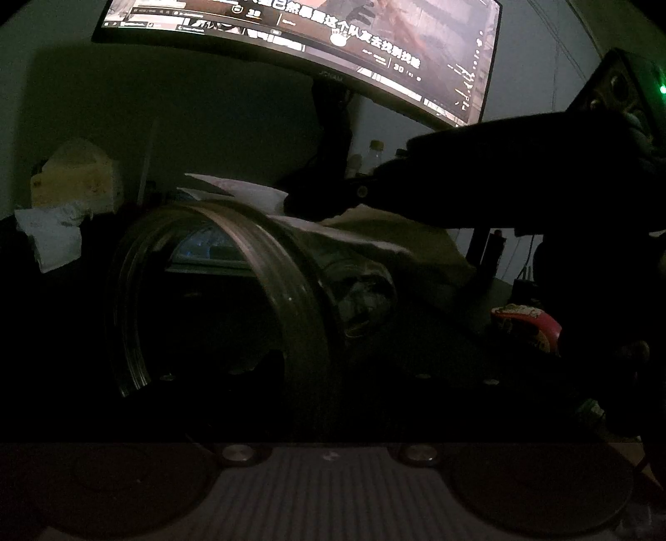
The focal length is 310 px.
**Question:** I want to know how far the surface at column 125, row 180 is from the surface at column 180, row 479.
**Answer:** roughly 23.1 inches

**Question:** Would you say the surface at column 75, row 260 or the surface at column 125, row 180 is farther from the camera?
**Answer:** That's the surface at column 125, row 180.

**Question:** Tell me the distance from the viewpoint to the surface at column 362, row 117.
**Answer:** I'd estimate 23.7 inches.

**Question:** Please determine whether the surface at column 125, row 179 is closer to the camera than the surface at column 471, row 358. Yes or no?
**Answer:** no

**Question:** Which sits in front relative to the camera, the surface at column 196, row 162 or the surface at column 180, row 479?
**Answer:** The surface at column 180, row 479 is nearer.

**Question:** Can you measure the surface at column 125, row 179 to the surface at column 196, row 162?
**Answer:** ~5.5 inches

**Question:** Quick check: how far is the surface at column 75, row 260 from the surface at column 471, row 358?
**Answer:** roughly 15.2 inches

